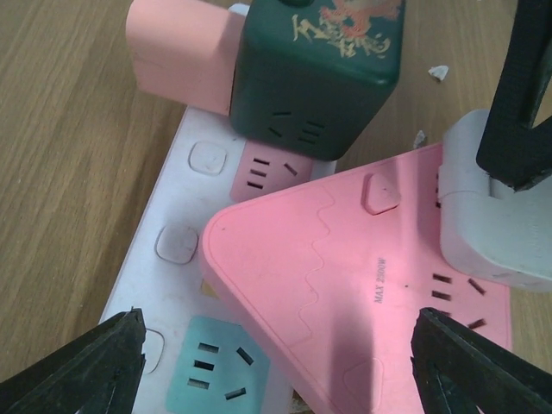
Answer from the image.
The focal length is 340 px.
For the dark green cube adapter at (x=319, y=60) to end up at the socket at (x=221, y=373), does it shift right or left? left
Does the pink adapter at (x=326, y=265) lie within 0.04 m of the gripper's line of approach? Yes
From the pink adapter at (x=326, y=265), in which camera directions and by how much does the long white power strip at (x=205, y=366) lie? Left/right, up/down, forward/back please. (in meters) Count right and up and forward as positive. [-0.043, -0.040, +0.009]
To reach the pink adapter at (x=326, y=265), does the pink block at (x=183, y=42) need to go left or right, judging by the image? right
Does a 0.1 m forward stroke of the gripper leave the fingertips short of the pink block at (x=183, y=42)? No
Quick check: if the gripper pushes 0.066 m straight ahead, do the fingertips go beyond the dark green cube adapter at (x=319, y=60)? Yes
